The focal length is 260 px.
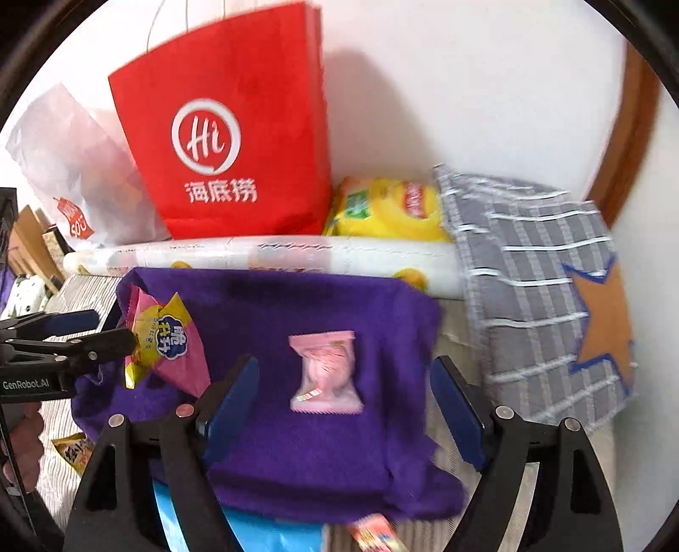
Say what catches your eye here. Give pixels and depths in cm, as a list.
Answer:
- red paper shopping bag (229, 140): 19.8 cm
- checked cloth (531, 272): 22.7 cm

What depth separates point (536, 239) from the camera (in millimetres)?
245

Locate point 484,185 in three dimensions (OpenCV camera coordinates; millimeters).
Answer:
(169, -125, 266)

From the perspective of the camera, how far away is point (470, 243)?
0.20 meters

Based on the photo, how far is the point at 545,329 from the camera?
7.87 inches

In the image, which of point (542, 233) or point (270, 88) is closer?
point (270, 88)

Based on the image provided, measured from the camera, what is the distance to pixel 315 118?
0.19 metres

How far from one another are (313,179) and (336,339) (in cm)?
14.8

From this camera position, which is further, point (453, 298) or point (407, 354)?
point (453, 298)

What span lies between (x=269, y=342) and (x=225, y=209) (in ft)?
0.52

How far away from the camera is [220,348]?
0.23 m

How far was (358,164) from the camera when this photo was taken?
33.3 cm

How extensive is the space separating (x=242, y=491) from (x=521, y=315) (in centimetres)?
27.7

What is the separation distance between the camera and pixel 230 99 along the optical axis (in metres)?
0.16

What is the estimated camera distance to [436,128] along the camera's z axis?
0.923 ft

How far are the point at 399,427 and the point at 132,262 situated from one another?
13.61 inches

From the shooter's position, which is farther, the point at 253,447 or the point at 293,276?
the point at 293,276

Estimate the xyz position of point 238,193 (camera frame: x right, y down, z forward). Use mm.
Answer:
(-112, -100, 247)
